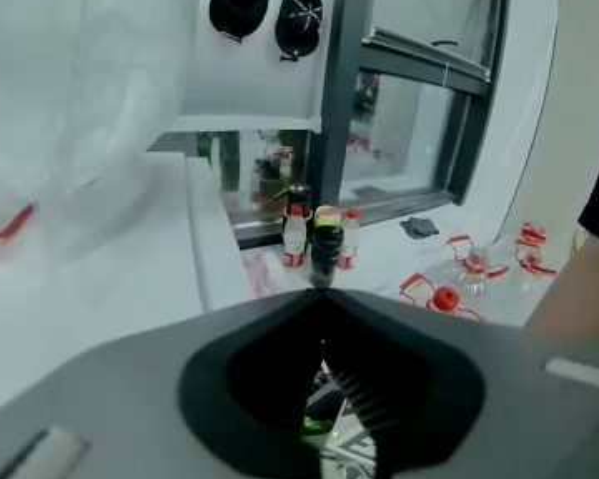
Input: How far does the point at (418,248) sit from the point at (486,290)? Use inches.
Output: Around 12 in.
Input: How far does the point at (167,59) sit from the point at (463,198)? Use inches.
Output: Around 56 in.
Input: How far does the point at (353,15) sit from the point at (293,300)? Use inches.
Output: Around 28 in.
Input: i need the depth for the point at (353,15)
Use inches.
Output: 19 in or so.
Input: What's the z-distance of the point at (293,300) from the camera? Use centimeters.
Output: Its depth is about 11 cm.
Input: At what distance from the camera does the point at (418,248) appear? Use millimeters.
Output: Looks like 918 mm.
